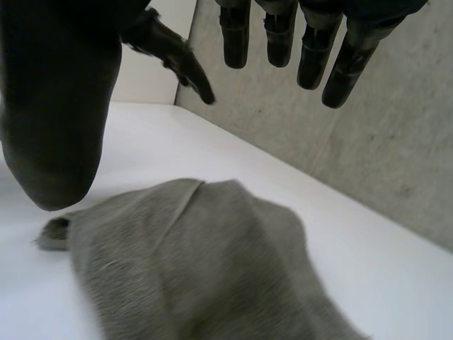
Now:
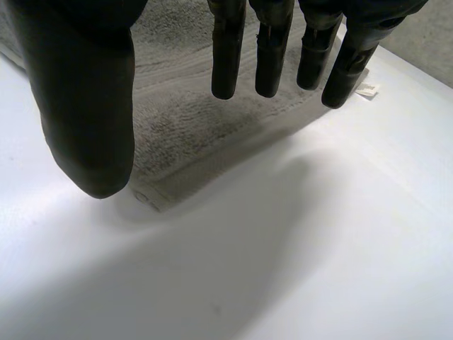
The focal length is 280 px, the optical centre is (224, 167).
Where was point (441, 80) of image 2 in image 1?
[383, 214]
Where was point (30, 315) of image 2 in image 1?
out of view
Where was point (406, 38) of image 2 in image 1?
[342, 176]
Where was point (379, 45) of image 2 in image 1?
[321, 182]
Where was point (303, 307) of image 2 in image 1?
out of view
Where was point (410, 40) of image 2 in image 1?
[346, 178]
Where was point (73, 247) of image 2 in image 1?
out of view
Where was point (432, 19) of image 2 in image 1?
[359, 162]
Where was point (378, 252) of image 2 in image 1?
out of view
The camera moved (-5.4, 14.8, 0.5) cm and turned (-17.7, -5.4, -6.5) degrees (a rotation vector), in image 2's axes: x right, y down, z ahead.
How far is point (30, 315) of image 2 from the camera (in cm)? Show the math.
Match in image 1: out of view, so can't triangulate
Depth ≈ 18.4 cm
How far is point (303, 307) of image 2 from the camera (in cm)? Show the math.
Match in image 1: out of view, so can't triangulate
Depth ≈ 22.5 cm
